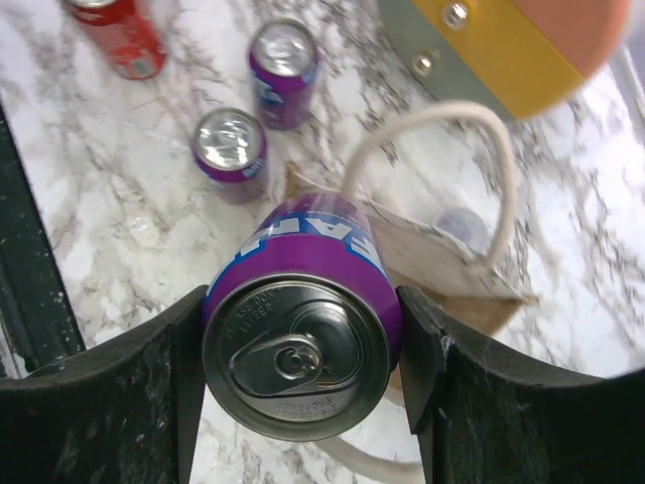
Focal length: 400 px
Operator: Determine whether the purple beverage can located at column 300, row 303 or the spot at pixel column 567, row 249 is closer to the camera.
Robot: purple beverage can located at column 300, row 303
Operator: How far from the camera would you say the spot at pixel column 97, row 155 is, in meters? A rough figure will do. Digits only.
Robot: 0.42
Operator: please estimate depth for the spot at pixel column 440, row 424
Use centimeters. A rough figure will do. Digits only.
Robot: 9
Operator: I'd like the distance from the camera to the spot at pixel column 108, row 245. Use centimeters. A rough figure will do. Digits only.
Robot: 41
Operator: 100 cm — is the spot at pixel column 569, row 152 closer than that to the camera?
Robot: Yep.
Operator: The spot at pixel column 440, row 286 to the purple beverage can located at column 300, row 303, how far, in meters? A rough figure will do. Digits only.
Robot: 0.32
